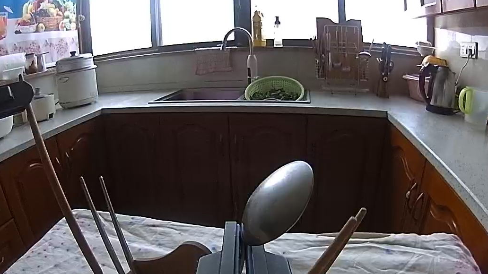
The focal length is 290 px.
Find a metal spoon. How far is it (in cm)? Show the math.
Pixel: (278, 202)
Opposite edges: (242, 239), (311, 170)
Size in the image = √((311 - 242)² + (239 - 170)²) = 98 px
True size ≈ 3.8 cm
Distance = focal length × true size / size in the image = 290 × 3.8 / 98 = 11.2 cm
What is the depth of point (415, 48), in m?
1.604
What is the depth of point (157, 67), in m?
1.908
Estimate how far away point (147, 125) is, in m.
1.421
